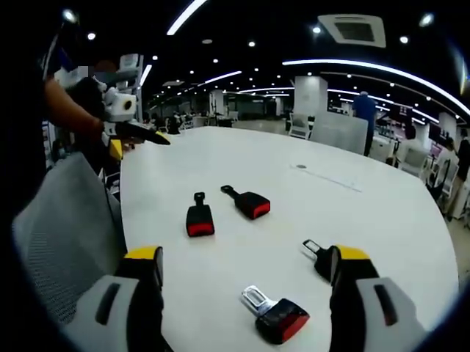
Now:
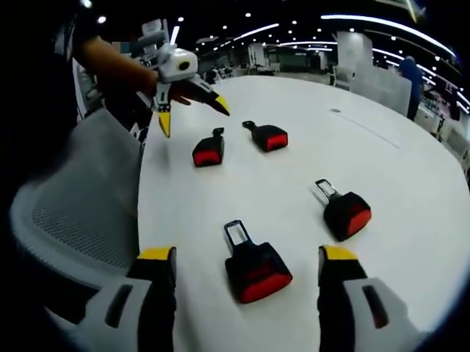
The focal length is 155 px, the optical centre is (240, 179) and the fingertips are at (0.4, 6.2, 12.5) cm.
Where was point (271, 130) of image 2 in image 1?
[253, 197]
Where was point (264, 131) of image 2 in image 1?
[247, 199]
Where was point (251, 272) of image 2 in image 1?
[281, 321]
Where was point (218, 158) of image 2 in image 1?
[211, 228]
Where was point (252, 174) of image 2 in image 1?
[246, 242]
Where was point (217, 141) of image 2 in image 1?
[206, 211]
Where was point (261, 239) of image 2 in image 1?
[277, 297]
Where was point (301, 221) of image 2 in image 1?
[299, 276]
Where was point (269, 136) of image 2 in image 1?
[255, 205]
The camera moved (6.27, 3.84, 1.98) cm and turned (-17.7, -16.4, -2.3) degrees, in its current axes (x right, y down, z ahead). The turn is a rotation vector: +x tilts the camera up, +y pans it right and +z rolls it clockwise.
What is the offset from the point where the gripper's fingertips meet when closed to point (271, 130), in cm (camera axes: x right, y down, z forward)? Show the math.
Match in image 1: (253, 197)
Lens distortion: small
Corrected for the turn = (253, 197) rotated by (17.7, 16.4, 2.3) degrees = (301, 149)
Shift in x = 301 - 271 = 30 px
Pixels from centre = 301 - 240 = 61 px
Depth = (focal length * move right - pixels from centre * move ahead) / shift = (155 * 6.27 - 61 * 1.98) / 30 = (971.85 - 120.78) / 30 = 851.07 / 30 = 28.4 cm
Right of the camera ~ 6.0 cm
Down from the camera ~ -9.6 cm
Offset = (right, down, depth) - fingertips = (6.0, -9.6, 28.4) - (0.4, 6.2, 12.5) = (5.6, -15.8, 15.9) cm
Is that point where the fingertips would close? no
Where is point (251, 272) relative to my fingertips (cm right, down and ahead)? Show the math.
Match in image 1: (281, 321)
Lens distortion: too large to triangulate
Estimated depth ~ 10.7 cm
Right of the camera ~ 0.9 cm
Down from the camera ~ 7.3 cm
Offset = (right, down, depth) - fingertips = (0.9, 7.3, 10.7) - (0.4, 6.2, 12.5) = (0.5, 1.1, -1.8) cm
Is that point where the fingertips would close? maybe
